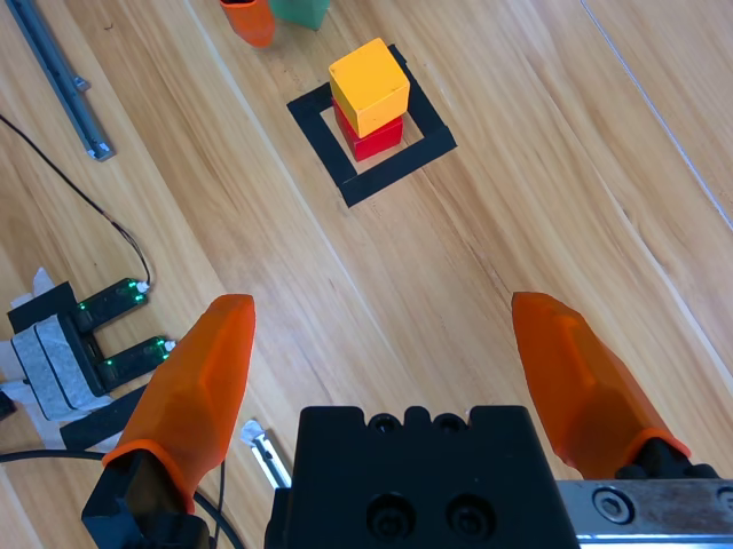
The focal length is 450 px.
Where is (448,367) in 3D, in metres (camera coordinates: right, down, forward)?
(0.065, 0.066, 0.354)

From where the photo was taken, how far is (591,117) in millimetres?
364

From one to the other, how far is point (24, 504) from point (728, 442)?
55.5 cm

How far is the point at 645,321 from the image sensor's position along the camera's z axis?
353mm

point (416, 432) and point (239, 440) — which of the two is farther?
point (239, 440)

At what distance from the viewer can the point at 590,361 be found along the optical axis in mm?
106

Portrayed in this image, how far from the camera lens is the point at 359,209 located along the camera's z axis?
363 millimetres

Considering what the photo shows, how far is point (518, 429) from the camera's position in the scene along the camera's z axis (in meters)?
0.078

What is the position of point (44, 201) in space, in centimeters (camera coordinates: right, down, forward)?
(-26.6, -6.8, 36.7)

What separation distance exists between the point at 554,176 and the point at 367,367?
0.216 metres

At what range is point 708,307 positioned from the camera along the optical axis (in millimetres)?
353

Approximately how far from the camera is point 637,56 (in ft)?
1.204

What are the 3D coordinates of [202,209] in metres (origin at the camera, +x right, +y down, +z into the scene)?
(-0.134, -0.061, 0.365)

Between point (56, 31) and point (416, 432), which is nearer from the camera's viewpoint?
point (416, 432)

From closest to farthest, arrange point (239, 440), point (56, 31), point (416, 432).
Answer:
point (416, 432) → point (239, 440) → point (56, 31)

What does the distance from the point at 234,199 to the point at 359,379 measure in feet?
0.579

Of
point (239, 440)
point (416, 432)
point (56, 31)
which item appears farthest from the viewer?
point (56, 31)

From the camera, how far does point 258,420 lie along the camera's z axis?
35.3 cm

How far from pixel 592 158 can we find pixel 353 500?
37.4 cm

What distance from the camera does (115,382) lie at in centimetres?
34.5

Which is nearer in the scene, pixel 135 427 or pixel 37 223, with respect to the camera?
pixel 135 427

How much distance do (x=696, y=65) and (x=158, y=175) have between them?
0.452 meters

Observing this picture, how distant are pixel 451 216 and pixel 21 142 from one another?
0.363 m
